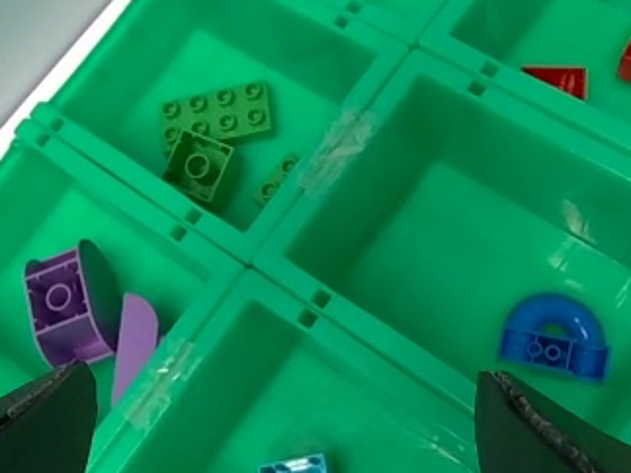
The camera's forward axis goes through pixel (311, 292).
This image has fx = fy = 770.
Tell me the x, y, z offset in cm from the gripper's fingertips to the blue arch, along camera axes x right, y up, z forward. -> (11.4, -0.3, 19.3)
